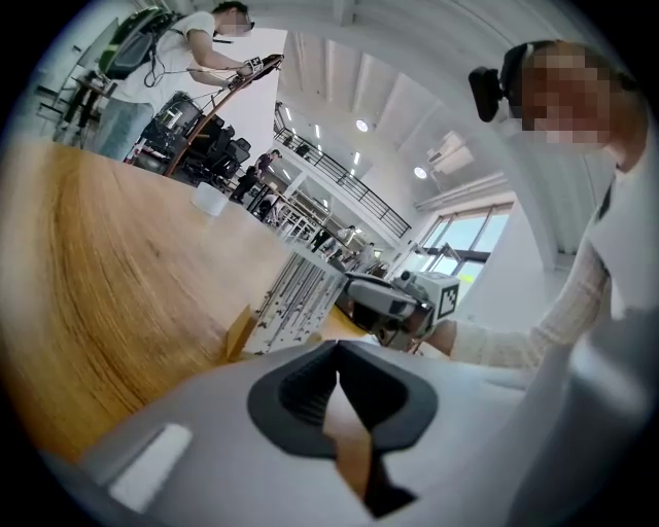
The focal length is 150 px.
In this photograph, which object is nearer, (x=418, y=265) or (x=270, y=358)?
(x=270, y=358)

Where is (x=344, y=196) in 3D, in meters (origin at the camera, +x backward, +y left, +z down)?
(-5.641, -0.475, -2.588)

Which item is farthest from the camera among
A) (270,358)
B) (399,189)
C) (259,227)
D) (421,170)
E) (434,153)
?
(399,189)

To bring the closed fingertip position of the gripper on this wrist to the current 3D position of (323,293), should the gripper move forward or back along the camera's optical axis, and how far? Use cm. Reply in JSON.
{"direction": "forward", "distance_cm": 8.1}

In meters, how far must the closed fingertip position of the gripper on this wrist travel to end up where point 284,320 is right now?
0.084

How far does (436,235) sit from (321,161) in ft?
16.982

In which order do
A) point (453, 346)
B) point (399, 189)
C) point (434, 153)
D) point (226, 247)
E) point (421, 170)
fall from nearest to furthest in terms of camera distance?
point (453, 346)
point (226, 247)
point (434, 153)
point (421, 170)
point (399, 189)

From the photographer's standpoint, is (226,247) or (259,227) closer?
(226,247)

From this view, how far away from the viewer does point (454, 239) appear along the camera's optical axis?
391.0 cm

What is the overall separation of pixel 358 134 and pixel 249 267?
631.5 cm

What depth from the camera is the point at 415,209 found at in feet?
18.564

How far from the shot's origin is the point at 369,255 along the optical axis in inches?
222.91

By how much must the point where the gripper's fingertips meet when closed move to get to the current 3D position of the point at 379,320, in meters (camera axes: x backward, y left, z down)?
(-0.144, -0.074, 0.045)

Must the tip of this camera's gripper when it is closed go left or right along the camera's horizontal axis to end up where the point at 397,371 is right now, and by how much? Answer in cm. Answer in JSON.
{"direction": "right", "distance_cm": 2.2}

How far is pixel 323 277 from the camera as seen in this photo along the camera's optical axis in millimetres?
184

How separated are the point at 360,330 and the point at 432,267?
142.71 inches

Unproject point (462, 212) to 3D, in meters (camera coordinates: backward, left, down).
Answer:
(-4.086, -4.285, -1.685)

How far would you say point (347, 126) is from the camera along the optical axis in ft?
14.444

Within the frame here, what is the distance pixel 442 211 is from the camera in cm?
487.3

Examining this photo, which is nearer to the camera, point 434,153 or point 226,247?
point 226,247

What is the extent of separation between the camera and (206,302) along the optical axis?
172 millimetres

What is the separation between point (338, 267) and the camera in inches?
24.28

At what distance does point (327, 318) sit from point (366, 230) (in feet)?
19.255

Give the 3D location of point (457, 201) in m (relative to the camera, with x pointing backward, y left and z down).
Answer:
(-3.985, -4.014, -2.006)

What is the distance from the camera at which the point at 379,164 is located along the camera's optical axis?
204.09 inches

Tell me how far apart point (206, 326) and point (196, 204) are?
1.398 ft

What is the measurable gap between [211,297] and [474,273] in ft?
13.634
